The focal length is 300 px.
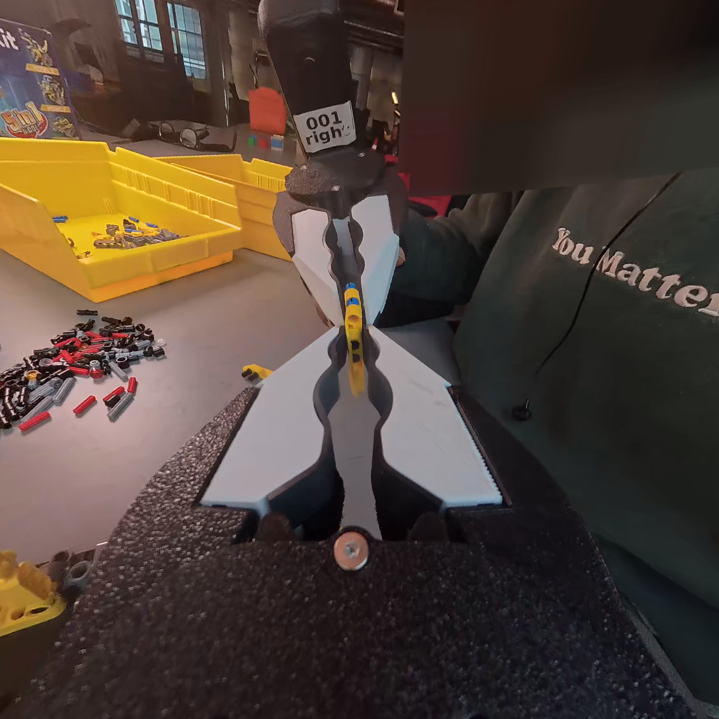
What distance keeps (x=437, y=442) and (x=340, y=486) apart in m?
0.149

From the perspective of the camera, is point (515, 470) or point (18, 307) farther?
point (18, 307)

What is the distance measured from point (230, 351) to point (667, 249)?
339 millimetres

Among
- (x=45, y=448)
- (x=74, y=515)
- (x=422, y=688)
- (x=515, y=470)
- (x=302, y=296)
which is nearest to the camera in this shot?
(x=422, y=688)

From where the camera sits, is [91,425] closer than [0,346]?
Yes

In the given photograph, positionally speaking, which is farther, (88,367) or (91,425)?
(88,367)

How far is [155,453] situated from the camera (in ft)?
0.670

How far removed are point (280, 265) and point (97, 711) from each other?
487 millimetres

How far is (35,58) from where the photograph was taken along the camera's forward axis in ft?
1.474

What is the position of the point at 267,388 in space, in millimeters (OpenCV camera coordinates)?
(-29, 9, 95)

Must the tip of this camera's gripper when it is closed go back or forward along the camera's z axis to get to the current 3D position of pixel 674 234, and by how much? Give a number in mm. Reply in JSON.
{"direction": "forward", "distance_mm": 26}

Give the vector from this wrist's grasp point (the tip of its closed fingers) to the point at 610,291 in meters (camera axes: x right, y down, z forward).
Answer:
(0.166, -0.031, 0.047)

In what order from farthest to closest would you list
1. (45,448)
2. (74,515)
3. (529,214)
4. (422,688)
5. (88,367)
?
(529,214) → (88,367) → (45,448) → (74,515) → (422,688)

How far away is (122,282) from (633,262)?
455 millimetres

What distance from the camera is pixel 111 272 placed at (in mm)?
306

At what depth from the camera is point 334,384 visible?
0.340 ft

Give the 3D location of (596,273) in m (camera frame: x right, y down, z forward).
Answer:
(0.170, -0.062, 0.216)

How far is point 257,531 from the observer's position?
0.060 metres

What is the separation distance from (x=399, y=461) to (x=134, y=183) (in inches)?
24.69

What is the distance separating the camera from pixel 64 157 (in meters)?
0.440

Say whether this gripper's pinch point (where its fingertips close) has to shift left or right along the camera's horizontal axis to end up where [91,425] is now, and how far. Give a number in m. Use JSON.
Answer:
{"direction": "left", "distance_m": 0.189}

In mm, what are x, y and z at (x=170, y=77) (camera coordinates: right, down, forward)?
(-2185, -3264, 3489)

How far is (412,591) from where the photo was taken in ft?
0.155

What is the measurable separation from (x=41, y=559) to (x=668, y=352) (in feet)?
1.150

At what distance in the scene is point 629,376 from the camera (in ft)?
0.615

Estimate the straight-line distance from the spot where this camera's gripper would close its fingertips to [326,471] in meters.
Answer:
0.091

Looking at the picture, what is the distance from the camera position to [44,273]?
13.68 inches
